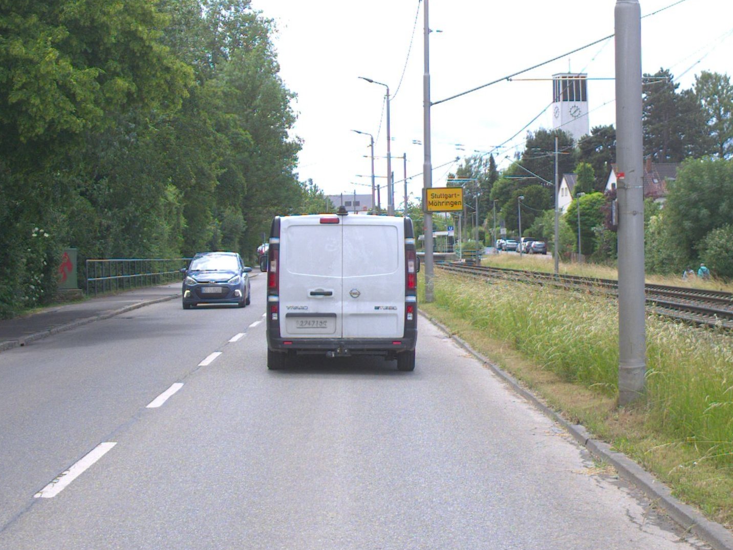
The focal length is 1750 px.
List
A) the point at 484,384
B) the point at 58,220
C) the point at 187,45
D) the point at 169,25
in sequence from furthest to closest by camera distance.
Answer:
the point at 58,220 → the point at 187,45 → the point at 169,25 → the point at 484,384

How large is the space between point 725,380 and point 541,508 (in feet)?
7.58

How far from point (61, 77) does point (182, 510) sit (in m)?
20.8

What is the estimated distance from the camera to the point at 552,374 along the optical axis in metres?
20.5

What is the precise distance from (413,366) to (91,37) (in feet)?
44.9

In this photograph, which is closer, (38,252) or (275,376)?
(275,376)

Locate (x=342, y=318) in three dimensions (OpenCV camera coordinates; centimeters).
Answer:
(-28, 50, 2047)

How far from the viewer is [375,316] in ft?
67.2

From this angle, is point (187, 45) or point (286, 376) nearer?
point (286, 376)

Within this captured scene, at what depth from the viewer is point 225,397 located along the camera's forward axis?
1801 cm

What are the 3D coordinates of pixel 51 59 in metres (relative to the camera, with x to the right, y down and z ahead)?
(-5.46, -3.70, 30.38)

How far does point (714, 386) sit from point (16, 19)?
21.3 meters

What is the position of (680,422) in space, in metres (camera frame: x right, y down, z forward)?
(2.41, 1.13, 13.48)

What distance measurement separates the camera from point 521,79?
4652 centimetres

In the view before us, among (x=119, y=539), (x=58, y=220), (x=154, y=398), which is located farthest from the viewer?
(x=58, y=220)

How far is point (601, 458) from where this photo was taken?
1336 centimetres

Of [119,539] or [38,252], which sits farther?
[38,252]

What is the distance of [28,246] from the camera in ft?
137

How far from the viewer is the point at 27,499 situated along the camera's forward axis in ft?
35.7

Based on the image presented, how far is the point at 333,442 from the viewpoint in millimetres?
14119

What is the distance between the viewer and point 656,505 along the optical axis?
10946 mm

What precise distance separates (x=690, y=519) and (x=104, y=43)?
2431 centimetres

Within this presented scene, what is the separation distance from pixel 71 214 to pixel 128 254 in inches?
532
